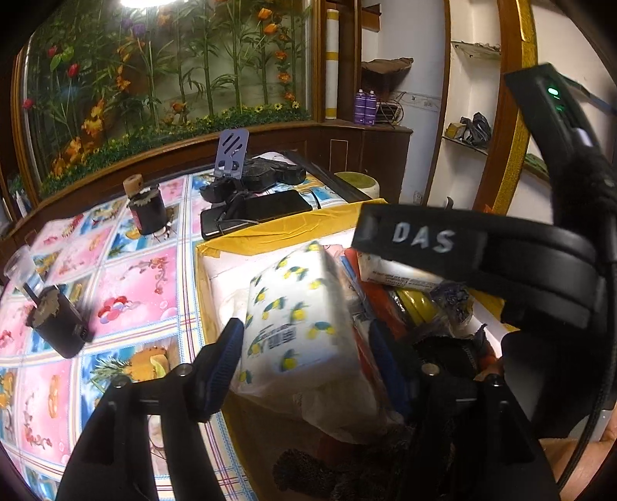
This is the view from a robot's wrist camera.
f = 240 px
**Depth estimate for pixel (165, 225), please.**
That's 33.5 cm.

**is pixel (476, 180) more distant from the lens than pixel (156, 329)**
Yes

**which is deeper pixel (499, 316) or pixel (407, 407)**
Pixel (499, 316) is further.

